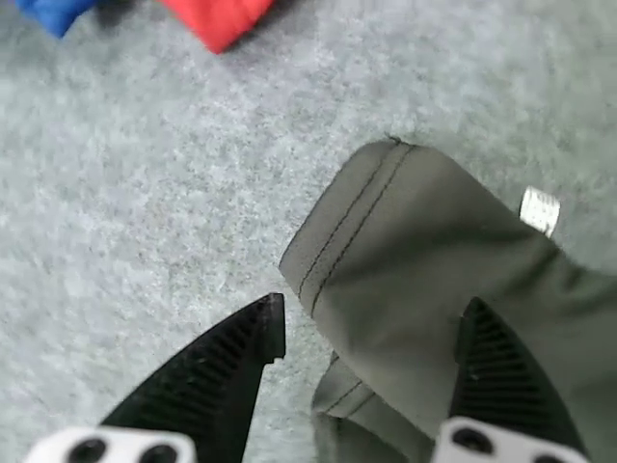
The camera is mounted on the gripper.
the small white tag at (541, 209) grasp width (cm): 1.5
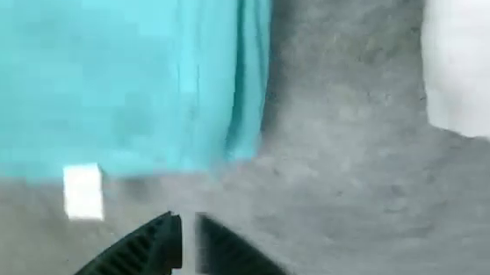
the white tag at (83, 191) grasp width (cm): 1.8
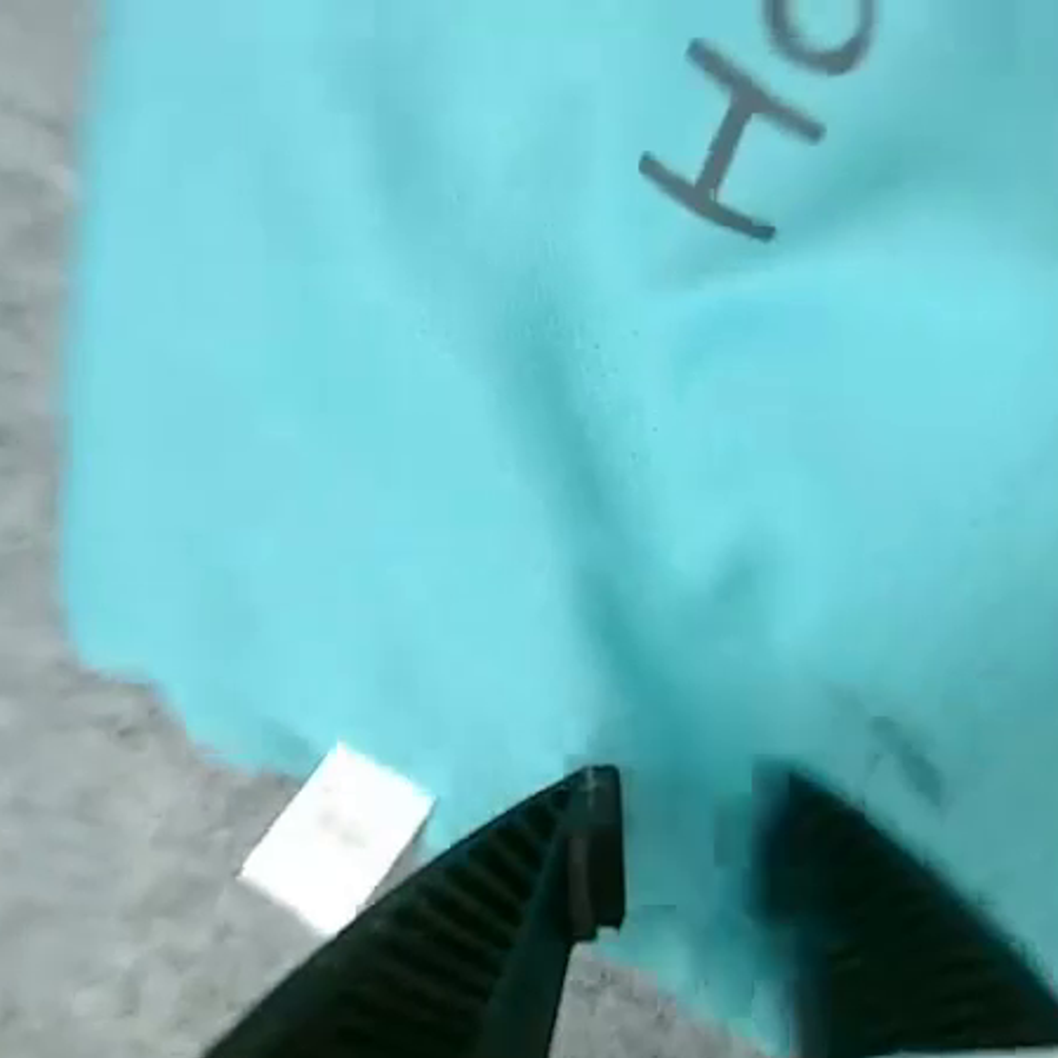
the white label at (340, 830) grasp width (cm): 1.7
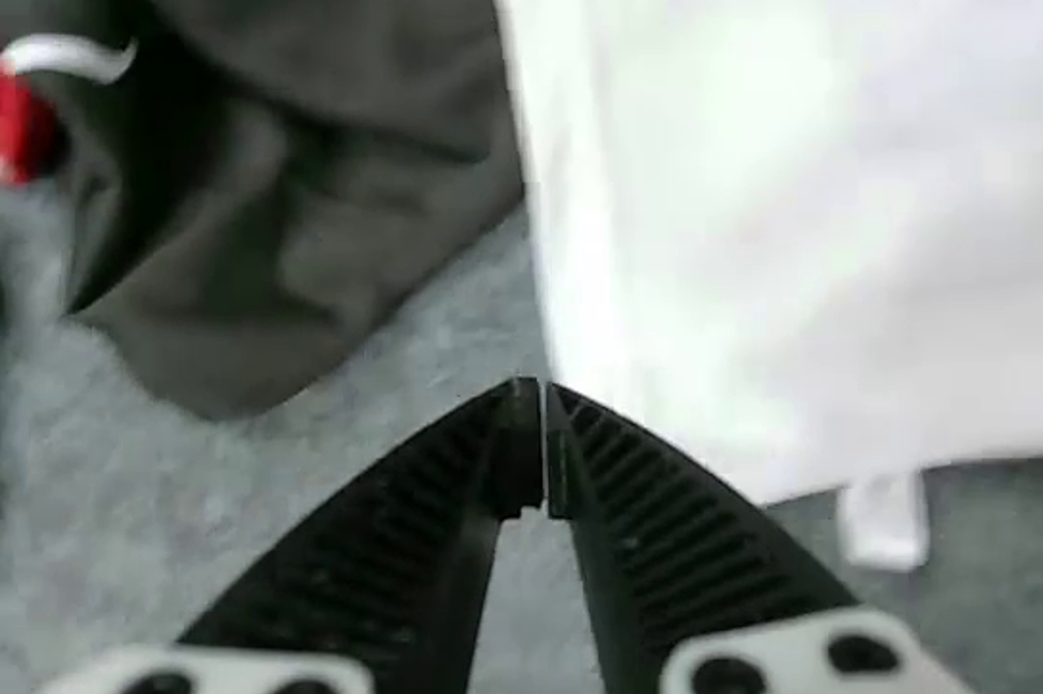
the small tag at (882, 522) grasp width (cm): 2.0
